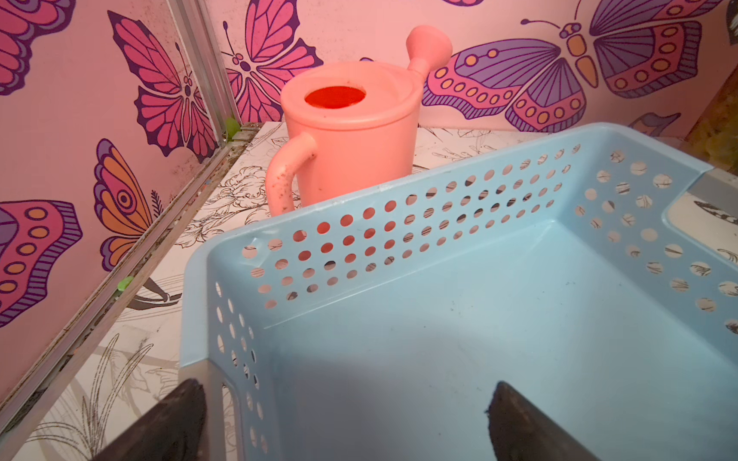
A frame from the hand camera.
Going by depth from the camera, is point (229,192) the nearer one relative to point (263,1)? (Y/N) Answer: Y
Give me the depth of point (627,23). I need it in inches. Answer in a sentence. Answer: Point (627,23) sits about 13.7 inches away.
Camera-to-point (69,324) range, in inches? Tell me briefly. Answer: 9.7 inches.
